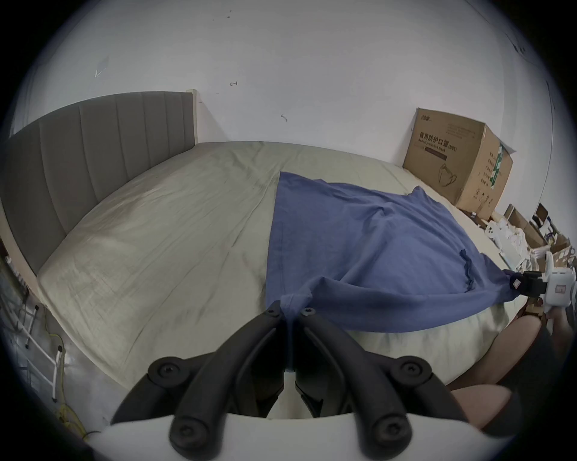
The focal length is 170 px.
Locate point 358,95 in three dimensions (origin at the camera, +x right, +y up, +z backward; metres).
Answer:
(0.438, 0.858, -0.800)

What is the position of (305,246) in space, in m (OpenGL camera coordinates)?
(0.026, -0.024, -0.266)

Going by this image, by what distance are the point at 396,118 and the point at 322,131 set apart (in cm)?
56.6

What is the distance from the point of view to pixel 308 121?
926 millimetres

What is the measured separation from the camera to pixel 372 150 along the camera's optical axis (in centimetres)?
102.6

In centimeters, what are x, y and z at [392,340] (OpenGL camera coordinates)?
(11.7, -12.4, -14.5)

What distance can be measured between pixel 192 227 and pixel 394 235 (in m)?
0.373

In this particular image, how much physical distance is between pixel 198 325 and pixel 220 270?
0.267 feet

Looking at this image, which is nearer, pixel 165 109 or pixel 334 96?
pixel 165 109

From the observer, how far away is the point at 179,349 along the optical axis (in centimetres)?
12.4

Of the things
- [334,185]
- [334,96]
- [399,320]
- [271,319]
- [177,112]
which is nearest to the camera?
[271,319]

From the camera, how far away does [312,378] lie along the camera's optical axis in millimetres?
67

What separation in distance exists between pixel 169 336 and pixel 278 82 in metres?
1.191

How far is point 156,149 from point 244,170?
492mm

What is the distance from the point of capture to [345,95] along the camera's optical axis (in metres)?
0.805

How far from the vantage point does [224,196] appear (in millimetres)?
369

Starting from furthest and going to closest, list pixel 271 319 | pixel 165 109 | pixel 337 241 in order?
1. pixel 165 109
2. pixel 337 241
3. pixel 271 319

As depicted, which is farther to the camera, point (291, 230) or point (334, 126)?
point (334, 126)

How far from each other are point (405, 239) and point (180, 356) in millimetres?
391

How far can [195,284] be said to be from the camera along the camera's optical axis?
0.628 feet

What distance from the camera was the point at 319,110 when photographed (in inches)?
34.69

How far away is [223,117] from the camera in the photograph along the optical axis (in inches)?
34.91

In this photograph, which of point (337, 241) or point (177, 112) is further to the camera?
point (177, 112)
